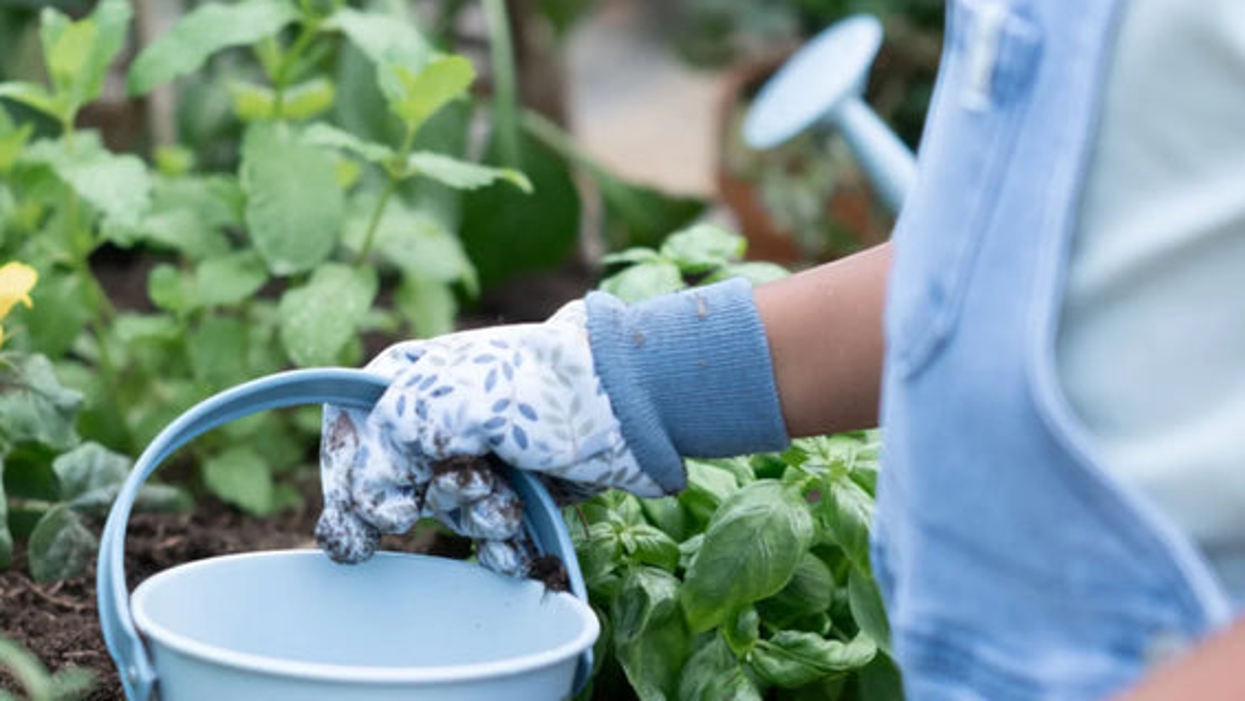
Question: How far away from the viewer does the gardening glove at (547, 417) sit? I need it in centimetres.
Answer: Somewhere near 102.8 cm.

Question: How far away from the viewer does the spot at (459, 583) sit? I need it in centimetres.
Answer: Somewhere near 106.3 cm.

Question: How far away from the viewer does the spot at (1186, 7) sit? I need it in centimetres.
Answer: Somewhere near 80.9 cm.

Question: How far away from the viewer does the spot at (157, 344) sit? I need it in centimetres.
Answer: Somewhere near 139.5 cm.

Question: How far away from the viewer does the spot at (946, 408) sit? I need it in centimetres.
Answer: Somewhere near 85.7 cm.

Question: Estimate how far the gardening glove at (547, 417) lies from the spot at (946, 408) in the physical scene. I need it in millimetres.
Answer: Just about 197 mm.

